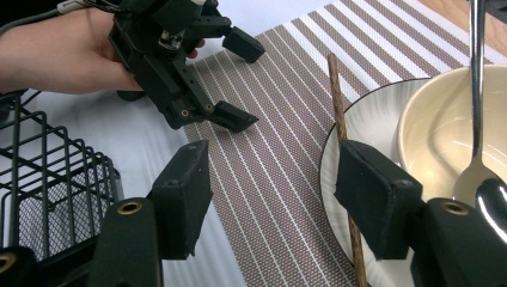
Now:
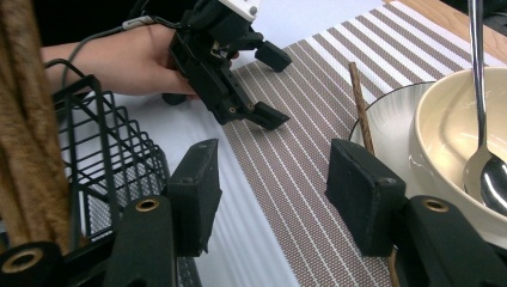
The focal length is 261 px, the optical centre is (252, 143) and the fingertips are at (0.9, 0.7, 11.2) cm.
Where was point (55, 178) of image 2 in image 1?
out of view
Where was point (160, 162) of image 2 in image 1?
[107, 170]
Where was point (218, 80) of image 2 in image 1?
[166, 77]
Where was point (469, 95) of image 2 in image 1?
[464, 96]
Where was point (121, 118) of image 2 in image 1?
[47, 125]
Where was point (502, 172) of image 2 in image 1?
[500, 196]
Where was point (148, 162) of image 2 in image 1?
[98, 169]
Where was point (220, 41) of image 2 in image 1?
[167, 29]
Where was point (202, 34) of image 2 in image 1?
[145, 19]
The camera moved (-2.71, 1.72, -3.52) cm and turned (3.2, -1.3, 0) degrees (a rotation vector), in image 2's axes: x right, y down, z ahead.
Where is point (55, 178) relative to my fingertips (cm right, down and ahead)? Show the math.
In image 1: out of view, so can't triangulate
Depth by eye ≈ 8.7 cm
Right of the camera = (x − centre x) × depth ÷ focal length = (55 − 252) × 8.7 ÷ 261 = -6.6 cm
Down from the camera = (y − centre y) × depth ÷ focal length = (178 − 143) × 8.7 ÷ 261 = 1.2 cm
From the fingertips = (right, down, depth) − fingertips = (-6.6, 1.2, 8.7) − (0.9, 0.7, 11.2) = (-7.5, 0.5, -2.5) cm
Is that point where the fingertips would close? no
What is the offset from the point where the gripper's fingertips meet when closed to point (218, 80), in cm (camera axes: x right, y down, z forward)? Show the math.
In image 1: (166, 77)
Lens distortion: small
Corrected for the turn = (166, 77) rotated by (-3.2, 1.3, 0) degrees = (174, 93)
Parallax in x = 174 − 218 = -44 px
Pixels from centre = 174 − 252 = -78 px
Depth = (focal length × move right − pixels from centre × move ahead) ÷ parallax = (261 × (-2.71) − (-78) × (-3.52)) ÷ (-44) = (-707.31 − 274.56) ÷ (-44) = -981.87 ÷ (-44) = 22.3 cm
Right of the camera = (x − centre x) × depth ÷ focal length = (218 − 252) × 22.3 ÷ 261 = -2.9 cm
Down from the camera = (y − centre y) × depth ÷ focal length = (80 − 143) × 22.3 ÷ 261 = -5.4 cm
From the fingertips = (right, down, depth) − fingertips = (-2.9, -5.4, 22.3) − (0.9, 0.7, 11.2) = (-3.8, -6.1, 11.1) cm
Is that point where the fingertips would close? no
